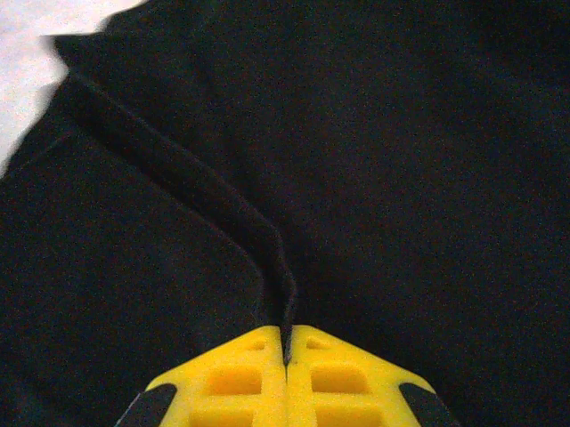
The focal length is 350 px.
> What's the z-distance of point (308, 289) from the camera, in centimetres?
13.1cm.
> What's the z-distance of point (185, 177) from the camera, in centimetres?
15.2cm.
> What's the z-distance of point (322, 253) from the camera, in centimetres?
13.3cm.
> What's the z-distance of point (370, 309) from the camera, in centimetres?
12.5cm.
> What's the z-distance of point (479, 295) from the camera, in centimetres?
12.2cm.
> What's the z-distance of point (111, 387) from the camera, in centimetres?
13.4cm.
